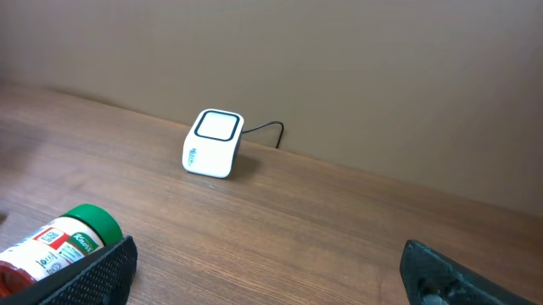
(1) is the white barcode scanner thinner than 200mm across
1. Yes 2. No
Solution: 1
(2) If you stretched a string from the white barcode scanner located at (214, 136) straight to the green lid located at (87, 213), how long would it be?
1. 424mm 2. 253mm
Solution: 2
